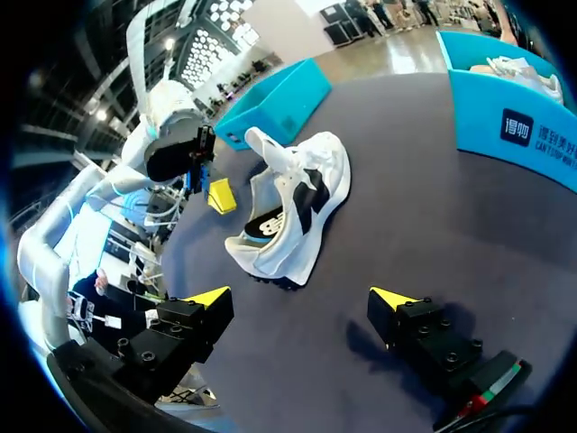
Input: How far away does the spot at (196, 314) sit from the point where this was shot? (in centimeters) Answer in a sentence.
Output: In camera coordinates, the spot at (196, 314) has a depth of 6.5cm.
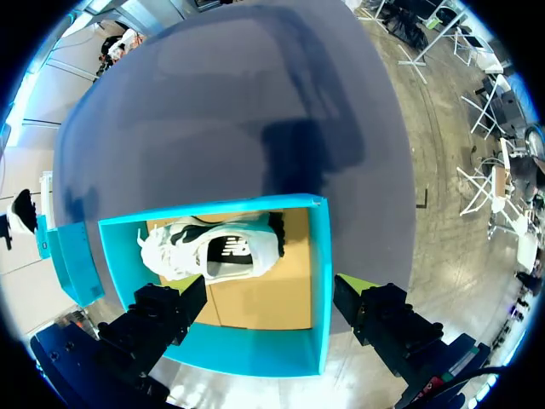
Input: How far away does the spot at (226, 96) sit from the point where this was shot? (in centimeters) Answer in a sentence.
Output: In camera coordinates, the spot at (226, 96) has a depth of 30.5cm.
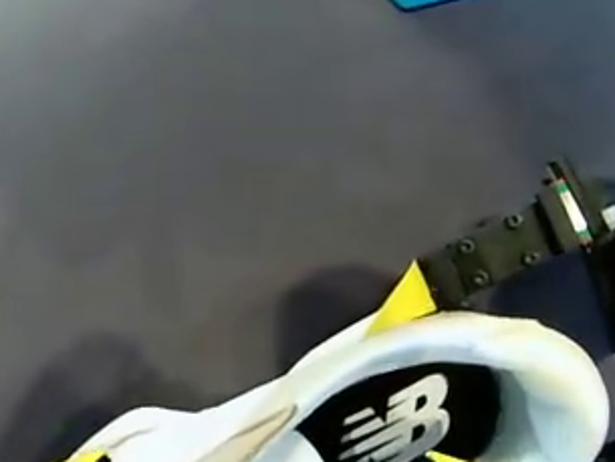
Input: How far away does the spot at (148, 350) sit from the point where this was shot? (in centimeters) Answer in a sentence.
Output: In camera coordinates, the spot at (148, 350) has a depth of 20.0cm.
